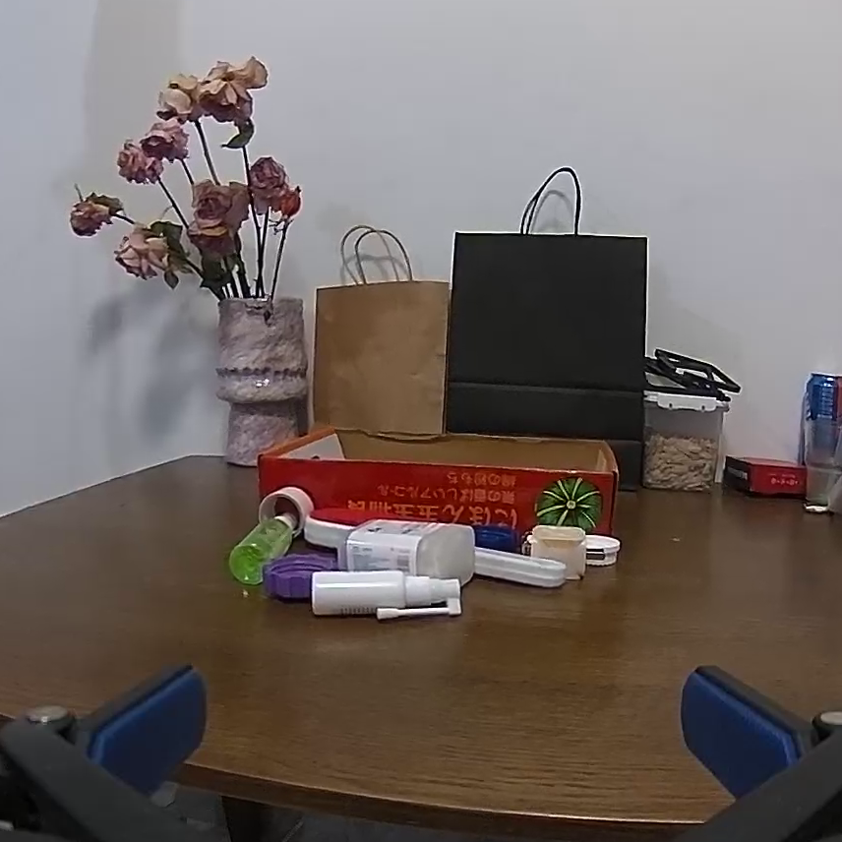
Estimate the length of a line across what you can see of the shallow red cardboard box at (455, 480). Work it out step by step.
Real size ≈ 32.6 cm
Edges: (258, 472), (616, 488)
Apparent size = sqrt((616 - 258)^2 + (488 - 472)^2) = 358 px
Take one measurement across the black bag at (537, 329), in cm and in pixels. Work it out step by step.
Real size ≈ 25.2 cm
Edges: (449, 326), (645, 334)
Apparent size = sqrt((645 - 449)^2 + (334 - 326)^2) = 196 px
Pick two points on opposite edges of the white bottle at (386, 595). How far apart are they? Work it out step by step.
Real size ≈ 9.7 cm
Edges: (312, 595), (459, 595)
Apparent size = 459 - 312 = 147 px
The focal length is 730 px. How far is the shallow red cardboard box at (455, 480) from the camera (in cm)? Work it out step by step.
Depth = focal length * real size / apparent size = 730 * 32.6 / 358 = 66.5 cm
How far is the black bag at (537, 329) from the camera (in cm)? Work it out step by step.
Depth = focal length * real size / apparent size = 730 * 25.2 / 196 = 93.9 cm
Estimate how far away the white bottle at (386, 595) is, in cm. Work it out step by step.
Depth = focal length * real size / apparent size = 730 * 9.7 / 147 = 48.2 cm
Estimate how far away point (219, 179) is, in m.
1.065
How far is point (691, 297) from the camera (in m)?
0.973
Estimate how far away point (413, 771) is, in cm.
30.4
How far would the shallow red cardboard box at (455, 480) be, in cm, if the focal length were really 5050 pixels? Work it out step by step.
Depth = focal length * real size / apparent size = 5050 * 32.6 / 358 = 459.9 cm
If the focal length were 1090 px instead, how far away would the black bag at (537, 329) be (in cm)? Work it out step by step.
Depth = focal length * real size / apparent size = 1090 * 25.2 / 196 = 140.1 cm
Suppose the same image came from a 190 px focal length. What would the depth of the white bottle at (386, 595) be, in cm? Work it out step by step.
Depth = focal length * real size / apparent size = 190 * 9.7 / 147 = 12.5 cm
